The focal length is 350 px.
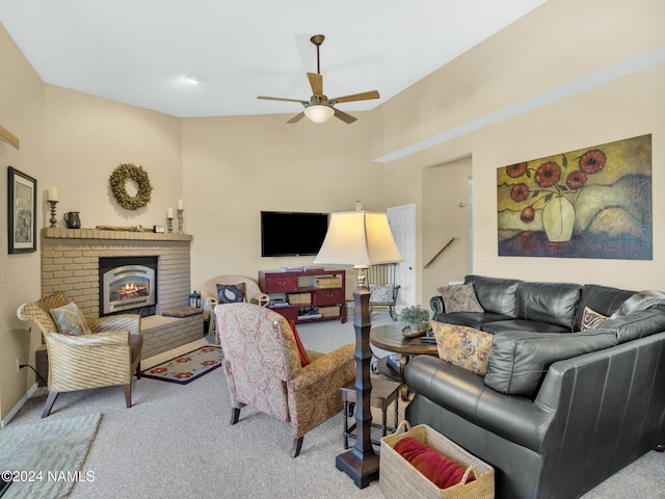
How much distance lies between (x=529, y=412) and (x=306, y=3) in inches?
139

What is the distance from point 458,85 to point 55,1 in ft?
14.4

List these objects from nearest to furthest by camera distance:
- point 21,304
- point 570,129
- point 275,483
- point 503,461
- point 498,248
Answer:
point 503,461
point 275,483
point 21,304
point 570,129
point 498,248

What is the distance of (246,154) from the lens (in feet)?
19.4

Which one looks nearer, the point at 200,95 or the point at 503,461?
the point at 503,461

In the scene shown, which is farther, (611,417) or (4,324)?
(4,324)

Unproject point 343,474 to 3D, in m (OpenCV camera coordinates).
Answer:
(0.06, 1.30, 2.05)

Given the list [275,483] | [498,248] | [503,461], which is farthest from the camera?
[498,248]

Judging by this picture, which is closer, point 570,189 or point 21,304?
point 21,304

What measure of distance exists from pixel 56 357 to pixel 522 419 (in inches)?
128

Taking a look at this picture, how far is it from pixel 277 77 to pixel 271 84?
0.22 meters

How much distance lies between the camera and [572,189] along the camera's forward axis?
3.83m

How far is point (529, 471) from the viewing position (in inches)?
61.4

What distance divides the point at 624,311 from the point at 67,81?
5856 mm

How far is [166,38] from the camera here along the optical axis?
3.58 meters

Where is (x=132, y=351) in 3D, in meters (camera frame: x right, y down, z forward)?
(-1.78, 0.91, 3.15)

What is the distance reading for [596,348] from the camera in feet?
5.96

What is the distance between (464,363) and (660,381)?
119 cm

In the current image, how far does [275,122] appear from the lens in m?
6.06

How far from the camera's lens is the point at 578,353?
1.73 meters

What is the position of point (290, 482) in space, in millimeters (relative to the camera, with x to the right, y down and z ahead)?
(-235, 1304, 1984)

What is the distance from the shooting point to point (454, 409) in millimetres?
1865

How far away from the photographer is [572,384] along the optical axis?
1557mm
